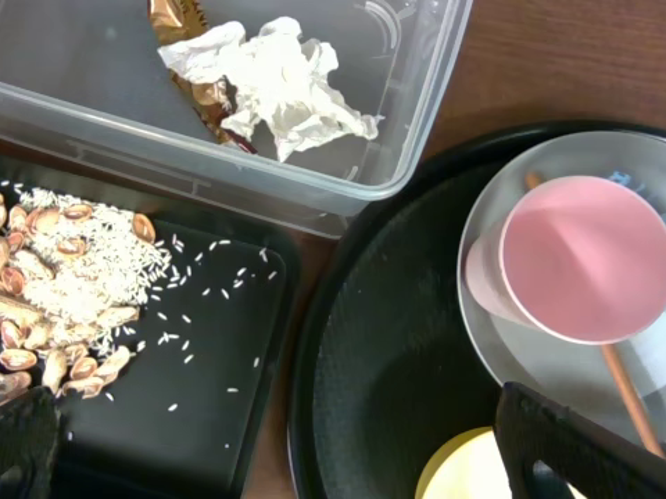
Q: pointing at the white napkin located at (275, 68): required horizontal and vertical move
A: 0.1 in to the left and 2.0 in up
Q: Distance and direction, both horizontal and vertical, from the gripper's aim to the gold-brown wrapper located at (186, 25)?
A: 2.5 in to the left and 3.0 in up
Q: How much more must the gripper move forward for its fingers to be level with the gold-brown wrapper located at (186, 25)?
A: about 10.5 in
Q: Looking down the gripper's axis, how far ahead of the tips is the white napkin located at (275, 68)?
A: about 8.6 in
